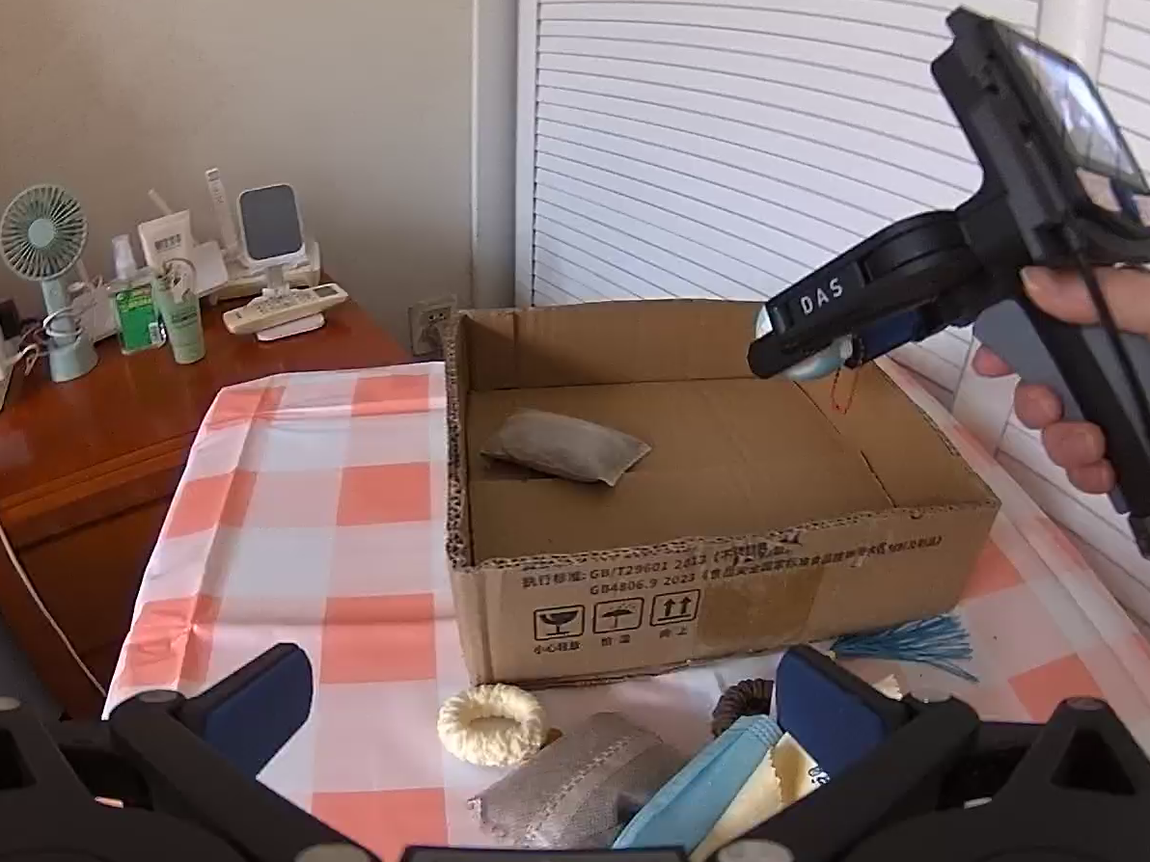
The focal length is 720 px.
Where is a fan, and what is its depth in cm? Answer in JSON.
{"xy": [46, 238], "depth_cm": 58.4}
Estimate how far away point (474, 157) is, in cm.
100.9
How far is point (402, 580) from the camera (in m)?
0.364
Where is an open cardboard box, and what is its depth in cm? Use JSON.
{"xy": [707, 596], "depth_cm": 28.8}
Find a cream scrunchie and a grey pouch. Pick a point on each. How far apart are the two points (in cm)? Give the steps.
Cream scrunchie: at (492, 723), depth ~ 27.7 cm
Grey pouch: at (564, 445), depth ~ 39.8 cm
Gap across the image ~ 12.1 cm
Depth gap = 39.8 - 27.7 = 12.1 cm
Distance = sqrt(gap across the image**2 + depth gap**2) = sqrt(12.1**2 + 12.1**2) = 17.1 cm
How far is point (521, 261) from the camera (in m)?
1.114
